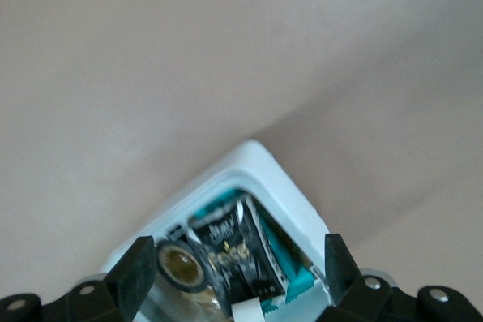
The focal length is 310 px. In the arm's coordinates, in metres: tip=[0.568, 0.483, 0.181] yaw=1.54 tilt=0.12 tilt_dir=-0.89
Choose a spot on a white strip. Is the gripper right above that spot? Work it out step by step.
White strip: at (253, 308)
Spot straight below the gripper: (253, 194)
Error right in the image: about -0.001 m
Error up in the image: about -0.088 m
Image right, in the arm's axes = (cos(yaw), sin(yaw)) = (cos(1.54), sin(1.54)) = (0.031, 1.000)
Image up, in the arm's axes = (-sin(yaw), cos(yaw)) = (-1.000, 0.031)
Move = error right * image right + error up * image up = -0.001 * (0.031, 1.000) + (-0.088) * (-1.000, 0.031) = (0.088, -0.004) m
New position = tip + move = (0.568, 0.483) + (0.088, -0.004) = (0.656, 0.479) m
Length of the move = sqrt(0.088^2 + (-0.004)^2) = 0.088 m
Lined up (within 0.02 m)? 0.088 >= 0.02, so no
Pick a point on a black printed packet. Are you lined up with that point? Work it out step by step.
Black printed packet: at (231, 250)
Spot straight below the gripper: (253, 194)
Error right in the image: about -0.017 m
Error up in the image: about -0.043 m
Image right, in the arm's axes = (cos(yaw), sin(yaw)) = (cos(1.54), sin(1.54)) = (0.031, 1.000)
Image up, in the arm's axes = (-sin(yaw), cos(yaw)) = (-1.000, 0.031)
Move = error right * image right + error up * image up = -0.017 * (0.031, 1.000) + (-0.043) * (-1.000, 0.031) = (0.042, -0.018) m
New position = tip + move = (0.568, 0.483) + (0.042, -0.018) = (0.610, 0.465) m
Length of the move = sqrt(0.042^2 + (-0.018)^2) = 0.046 m
Lined up (within 0.02 m)? 0.046 >= 0.02, so no
